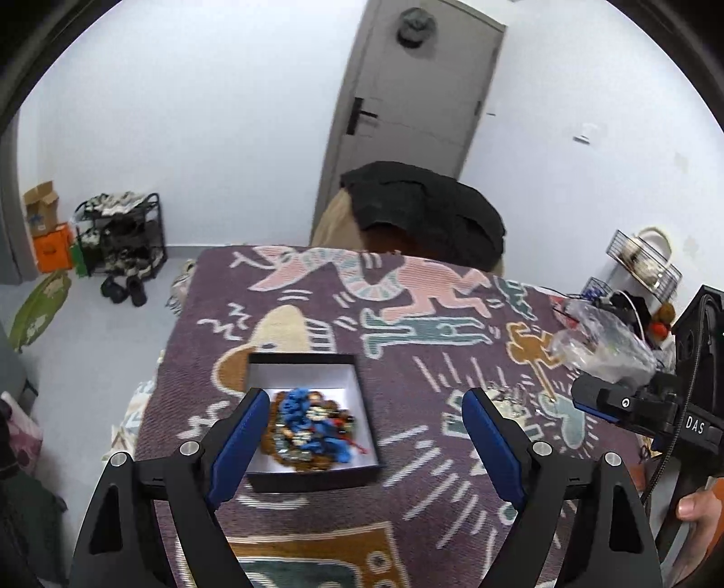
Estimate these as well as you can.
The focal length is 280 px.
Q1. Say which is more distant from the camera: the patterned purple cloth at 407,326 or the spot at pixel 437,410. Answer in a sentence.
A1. The patterned purple cloth at 407,326, it's more distant.

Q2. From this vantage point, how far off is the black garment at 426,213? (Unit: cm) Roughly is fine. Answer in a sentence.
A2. I'd say 67 cm.

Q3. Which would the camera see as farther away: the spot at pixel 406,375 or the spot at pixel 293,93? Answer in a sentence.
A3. That would be the spot at pixel 293,93.

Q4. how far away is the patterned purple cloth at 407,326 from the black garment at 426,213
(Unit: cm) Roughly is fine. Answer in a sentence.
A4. They're about 39 cm apart.

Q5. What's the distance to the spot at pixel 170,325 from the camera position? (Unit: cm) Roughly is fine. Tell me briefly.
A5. 117 cm or so.

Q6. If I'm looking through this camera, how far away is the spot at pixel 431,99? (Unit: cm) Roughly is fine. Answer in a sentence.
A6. That's 125 cm.

